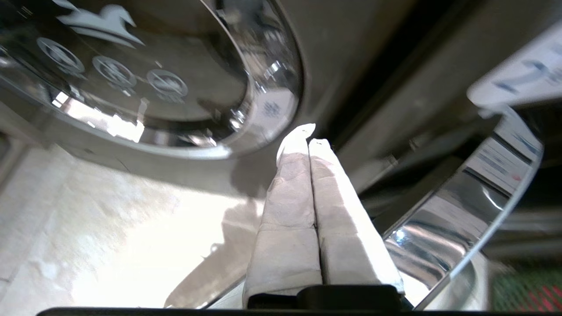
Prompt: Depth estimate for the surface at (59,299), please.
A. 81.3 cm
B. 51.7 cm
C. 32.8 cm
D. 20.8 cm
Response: A.

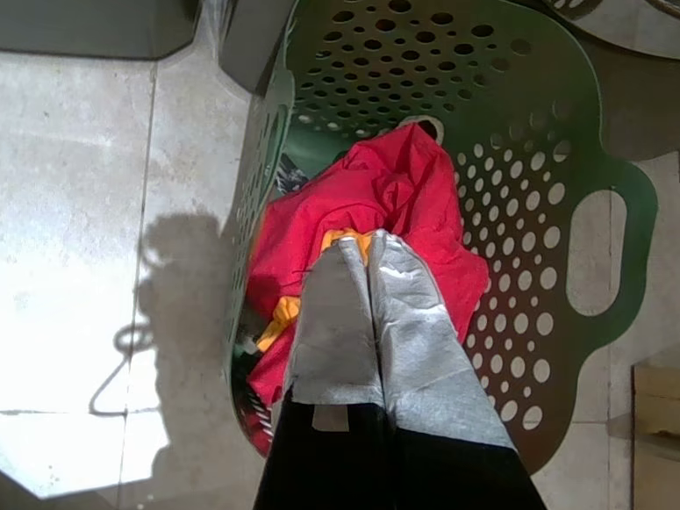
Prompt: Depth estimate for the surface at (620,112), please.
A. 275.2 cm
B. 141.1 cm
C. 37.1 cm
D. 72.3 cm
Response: D.

